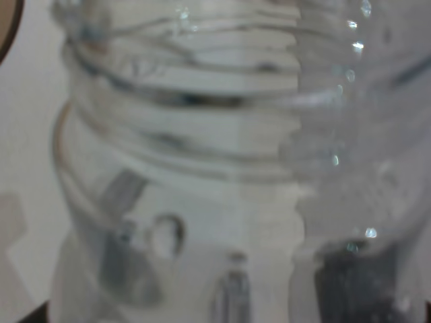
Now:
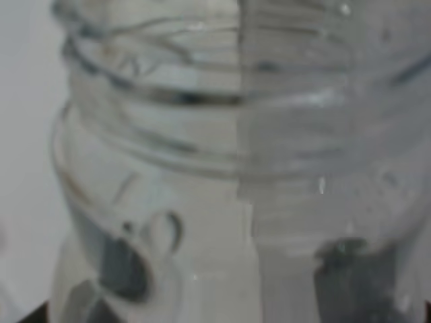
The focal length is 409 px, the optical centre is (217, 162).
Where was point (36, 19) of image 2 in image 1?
out of view
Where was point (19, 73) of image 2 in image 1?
out of view
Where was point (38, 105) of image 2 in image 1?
out of view
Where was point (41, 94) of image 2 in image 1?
out of view
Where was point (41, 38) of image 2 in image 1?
out of view
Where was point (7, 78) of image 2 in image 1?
out of view
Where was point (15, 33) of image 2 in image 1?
out of view
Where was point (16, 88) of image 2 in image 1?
out of view
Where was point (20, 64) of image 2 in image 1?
out of view
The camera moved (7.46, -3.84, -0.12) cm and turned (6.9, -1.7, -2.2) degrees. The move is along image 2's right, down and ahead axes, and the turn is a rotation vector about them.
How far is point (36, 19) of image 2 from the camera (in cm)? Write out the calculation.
In image 1: out of view, so can't triangulate
Estimated depth ~ 26.1 cm
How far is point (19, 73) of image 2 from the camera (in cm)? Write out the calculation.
In image 1: out of view, so can't triangulate
Estimated depth ~ 25.7 cm
